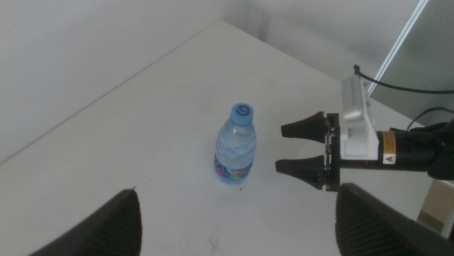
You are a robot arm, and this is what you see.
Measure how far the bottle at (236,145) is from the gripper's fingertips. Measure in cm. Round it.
36
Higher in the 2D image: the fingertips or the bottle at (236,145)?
the bottle at (236,145)
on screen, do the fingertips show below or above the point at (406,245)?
above
